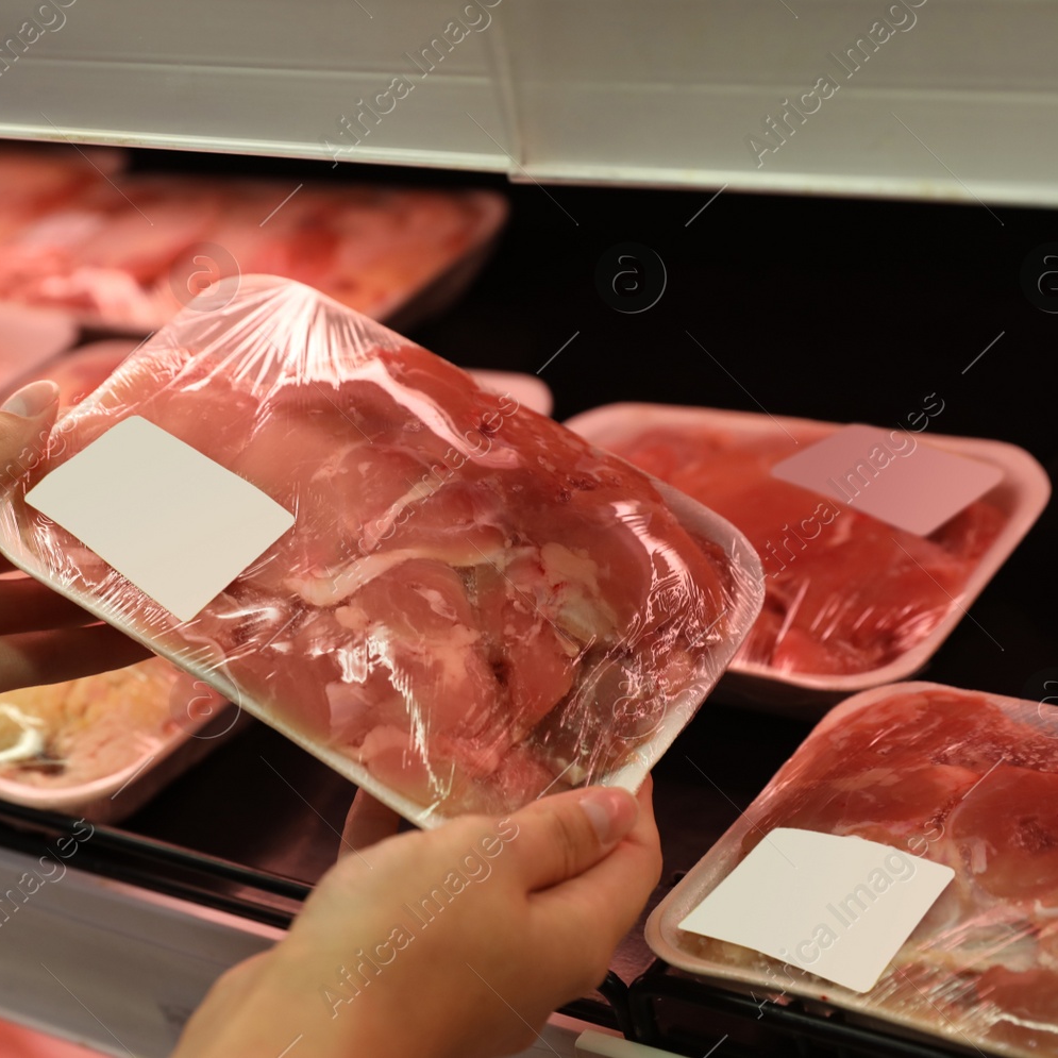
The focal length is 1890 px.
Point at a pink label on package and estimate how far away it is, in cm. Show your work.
Pixel: (890, 476)
Edge pixels: (777, 465), (995, 485)
Size in the image = sqrt((995 - 777)^2 + (485 - 465)^2) = 219 px
Real size ≈ 8.2 cm
Depth = focal length * real size / size in the image = 1890 * 8.2 / 219 = 70.8 cm
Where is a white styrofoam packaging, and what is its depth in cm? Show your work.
Pixel: (252, 624)
Edge pixels: (82, 407), (707, 686)
Size in the image = sqrt((707 - 82)^2 + (686 - 407)^2) = 684 px
Real size ≈ 20.7 cm
Depth = focal length * real size / size in the image = 1890 * 20.7 / 684 = 57.2 cm
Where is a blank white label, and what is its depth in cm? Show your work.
Pixel: (822, 904)
Edge pixels: (678, 924), (937, 896)
Size in the image = sqrt((937 - 678)^2 + (924 - 896)^2) = 261 px
Real size ≈ 7.2 cm
Depth = focal length * real size / size in the image = 1890 * 7.2 / 261 = 52.1 cm
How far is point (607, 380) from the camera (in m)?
0.797
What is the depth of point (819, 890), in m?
0.529
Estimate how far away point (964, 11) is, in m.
0.588
